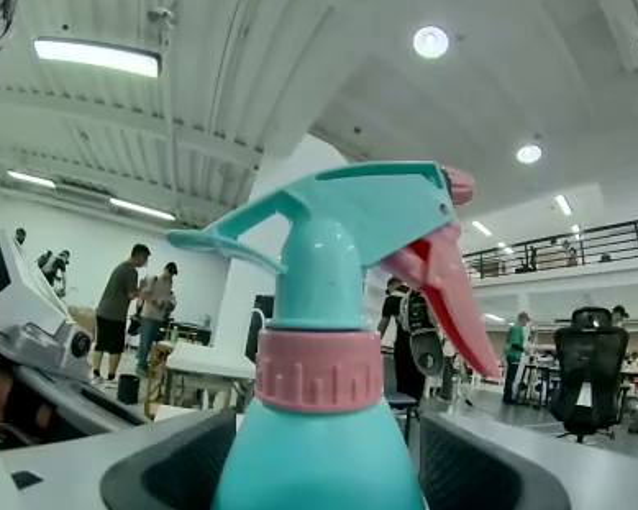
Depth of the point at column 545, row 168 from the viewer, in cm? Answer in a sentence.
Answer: Seen from the camera, the point at column 545, row 168 lies at a depth of 409.9 centimeters.
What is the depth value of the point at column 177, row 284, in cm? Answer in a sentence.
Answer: Looking through the camera, the point at column 177, row 284 is about 422.8 centimeters away.
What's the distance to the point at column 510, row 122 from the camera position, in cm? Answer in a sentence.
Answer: From where the picture was taken, the point at column 510, row 122 is about 393.8 centimeters away.
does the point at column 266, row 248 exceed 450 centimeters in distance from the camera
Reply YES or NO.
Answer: NO
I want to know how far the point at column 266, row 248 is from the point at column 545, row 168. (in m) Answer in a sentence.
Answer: The Euclidean distance from the point at column 266, row 248 to the point at column 545, row 168 measures 5.871 meters.
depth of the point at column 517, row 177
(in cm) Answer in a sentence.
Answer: In this image, the depth of the point at column 517, row 177 is roughly 471.4 centimeters.
